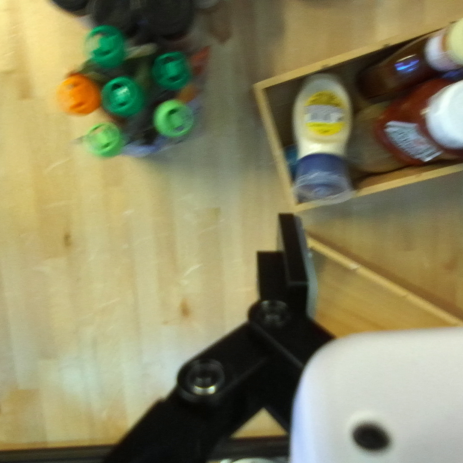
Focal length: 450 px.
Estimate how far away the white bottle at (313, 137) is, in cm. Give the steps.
Actual size ≈ 5.5 cm
Endpoints: (295, 138), (348, 137)
Size in pixels = √((348 − 295)² + (138 − 137)²) = 53 px
Depth = focal length × actual size ÷ size in pixels = 450 × 5.5 ÷ 53 = 46.7 cm
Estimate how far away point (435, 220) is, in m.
0.578
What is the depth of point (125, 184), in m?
0.556
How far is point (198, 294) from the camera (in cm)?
58.9
